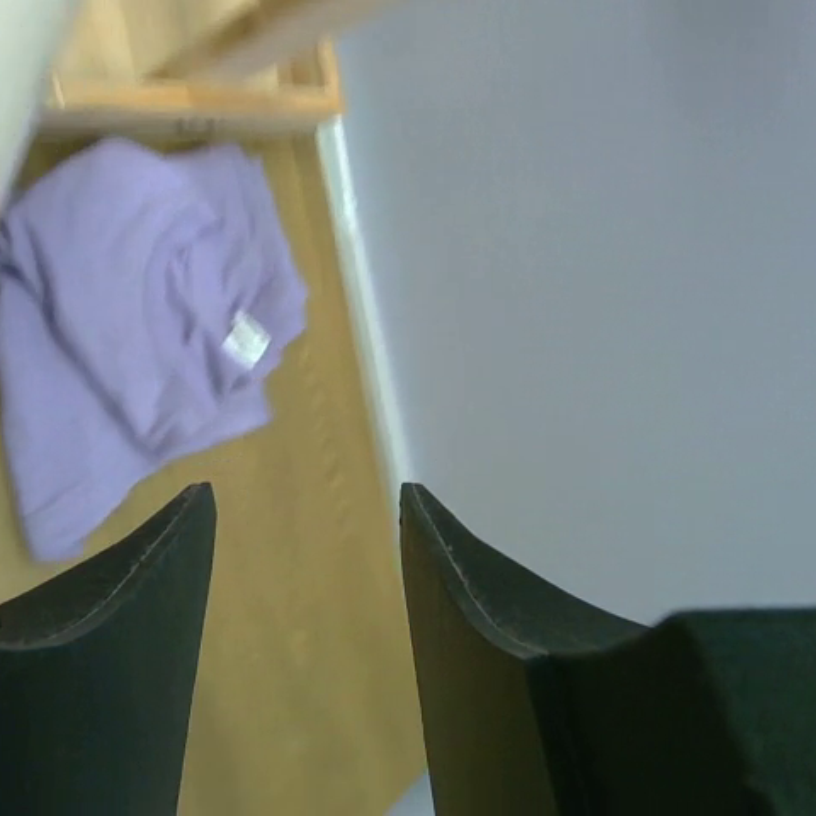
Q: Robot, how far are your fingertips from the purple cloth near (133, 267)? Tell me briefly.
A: 282mm from the fingertips.
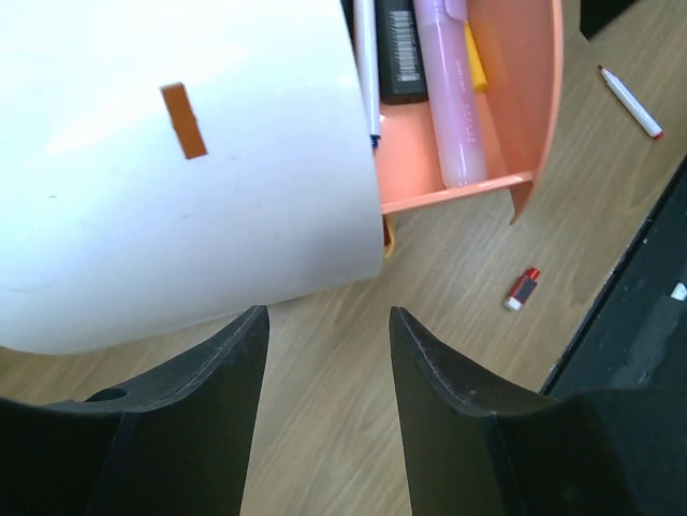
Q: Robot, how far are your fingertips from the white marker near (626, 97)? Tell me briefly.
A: 401mm from the fingertips.
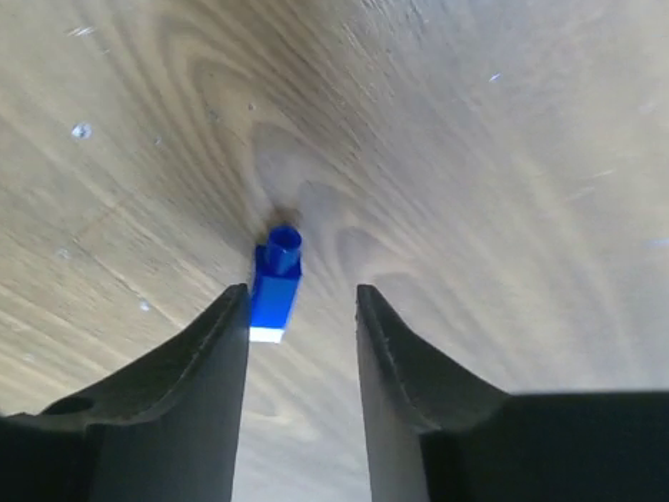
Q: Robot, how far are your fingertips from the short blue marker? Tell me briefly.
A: 10mm from the fingertips.
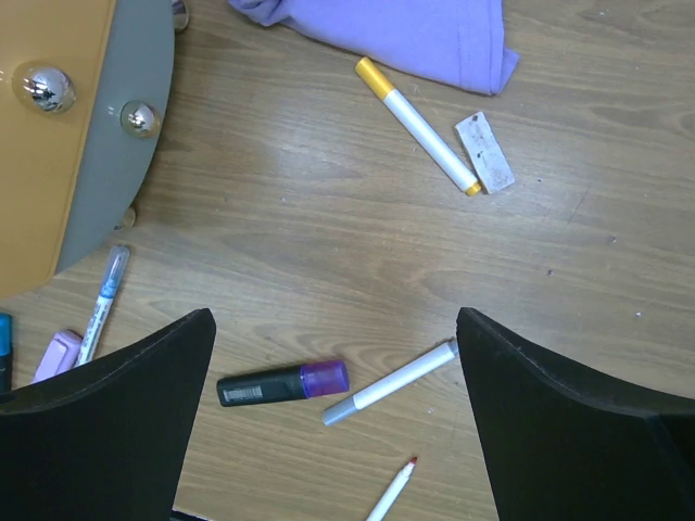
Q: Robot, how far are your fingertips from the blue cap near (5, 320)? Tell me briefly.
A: 356mm from the fingertips.
